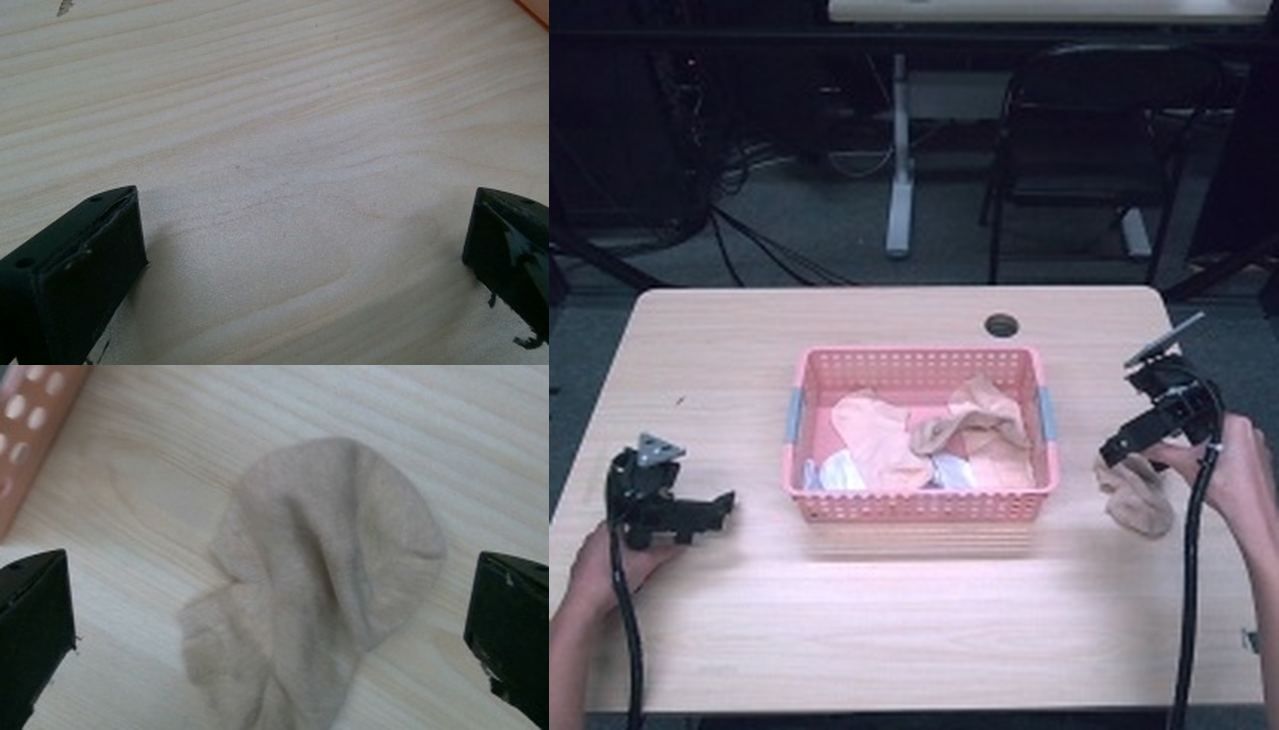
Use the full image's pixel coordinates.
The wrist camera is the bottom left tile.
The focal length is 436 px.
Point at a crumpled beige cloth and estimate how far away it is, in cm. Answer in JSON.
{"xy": [316, 591], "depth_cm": 18.1}
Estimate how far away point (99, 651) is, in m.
0.188
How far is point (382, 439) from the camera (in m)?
0.180
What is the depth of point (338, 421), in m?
0.181
